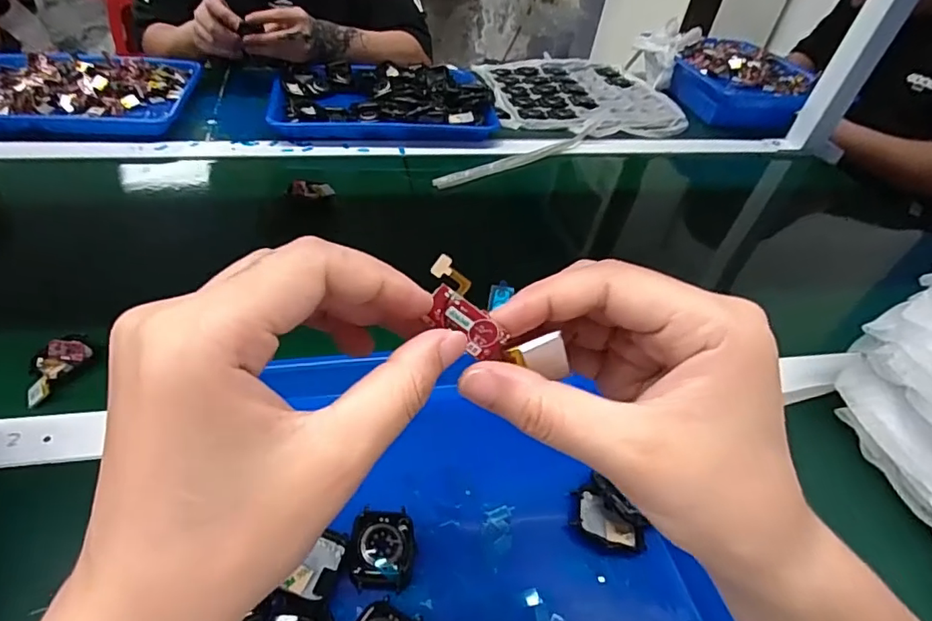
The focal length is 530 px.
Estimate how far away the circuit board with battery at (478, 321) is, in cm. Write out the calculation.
Endpoints: (430, 272), (569, 366)
Physical size ≈ 5.5 cm
Size in pixels = √((569 - 430)² + (366 - 272)²) = 168 px
Depth = focal length · physical size / size in pixels = 530 · 5.5 / 168 = 17.4 cm
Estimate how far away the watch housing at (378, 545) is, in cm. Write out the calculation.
Endpoints: (382, 510), (382, 589)
Physical size ≈ 4.7 cm
Size in pixels = 589 - 510 = 79 px
Depth = focal length · physical size / size in pixels = 530 · 4.7 / 79 = 31.5 cm
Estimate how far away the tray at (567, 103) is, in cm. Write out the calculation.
Endpoints: (494, 103), (682, 110)
Physical size ≈ 32.0 cm
Size in pixels = √((682 - 494)² + (110 - 103)²) = 188 px
Depth = focal length · physical size / size in pixels = 530 · 32.0 / 188 = 90.2 cm
